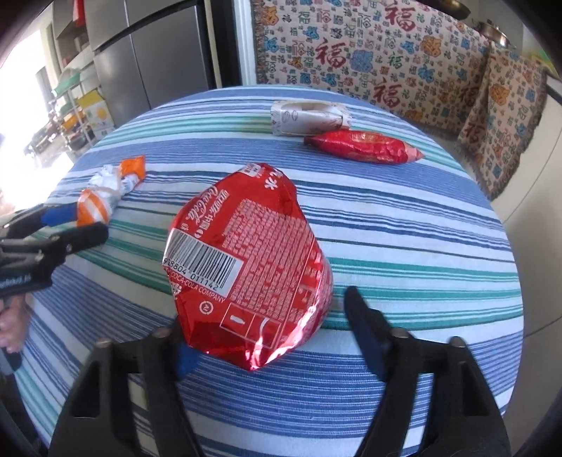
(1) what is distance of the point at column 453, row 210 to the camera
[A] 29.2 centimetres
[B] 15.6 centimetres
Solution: B
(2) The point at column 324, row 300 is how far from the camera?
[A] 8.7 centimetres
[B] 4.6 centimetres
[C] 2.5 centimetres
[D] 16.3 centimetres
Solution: A
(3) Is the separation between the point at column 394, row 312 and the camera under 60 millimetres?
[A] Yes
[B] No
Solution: B
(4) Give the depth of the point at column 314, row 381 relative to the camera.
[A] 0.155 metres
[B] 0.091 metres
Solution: B
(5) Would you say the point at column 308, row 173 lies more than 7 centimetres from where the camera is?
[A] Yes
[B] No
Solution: A
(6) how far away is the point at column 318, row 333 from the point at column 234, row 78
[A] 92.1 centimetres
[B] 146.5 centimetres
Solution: A
